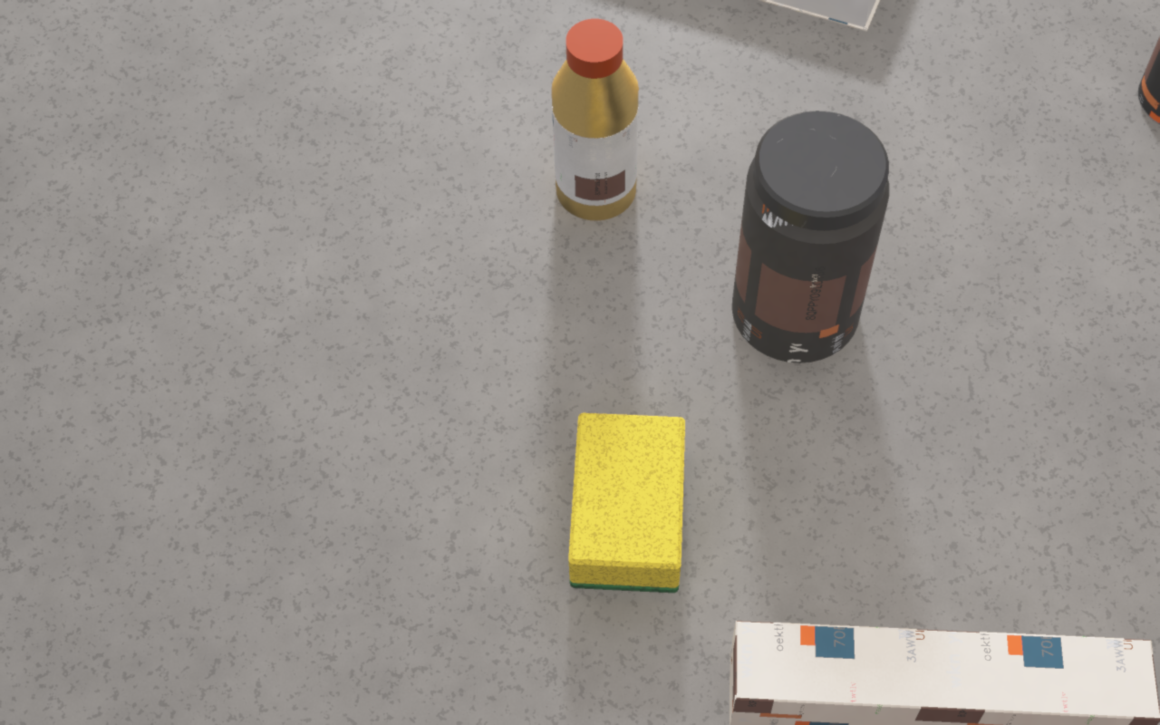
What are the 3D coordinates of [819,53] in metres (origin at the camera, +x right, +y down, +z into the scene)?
(0.148, -0.191, 1.018)

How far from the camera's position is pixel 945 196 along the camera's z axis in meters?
0.96

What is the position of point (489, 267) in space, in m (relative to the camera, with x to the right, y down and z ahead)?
(-0.051, -0.054, 0.939)

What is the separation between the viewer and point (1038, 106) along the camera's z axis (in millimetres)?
994

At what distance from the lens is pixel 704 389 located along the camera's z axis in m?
0.90

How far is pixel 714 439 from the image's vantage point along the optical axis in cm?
88.0

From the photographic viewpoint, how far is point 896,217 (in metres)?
0.95

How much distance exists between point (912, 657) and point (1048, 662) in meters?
0.06

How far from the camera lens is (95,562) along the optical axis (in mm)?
849

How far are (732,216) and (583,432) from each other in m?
0.18

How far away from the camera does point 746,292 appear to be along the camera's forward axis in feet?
2.86

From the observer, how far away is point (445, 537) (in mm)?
853

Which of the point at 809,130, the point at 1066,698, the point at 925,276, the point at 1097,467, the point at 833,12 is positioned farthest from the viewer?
the point at 833,12

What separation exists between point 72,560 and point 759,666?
1.173ft

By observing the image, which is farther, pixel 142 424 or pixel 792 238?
pixel 142 424

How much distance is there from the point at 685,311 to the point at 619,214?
0.250 ft

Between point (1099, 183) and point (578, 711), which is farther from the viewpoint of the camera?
point (1099, 183)
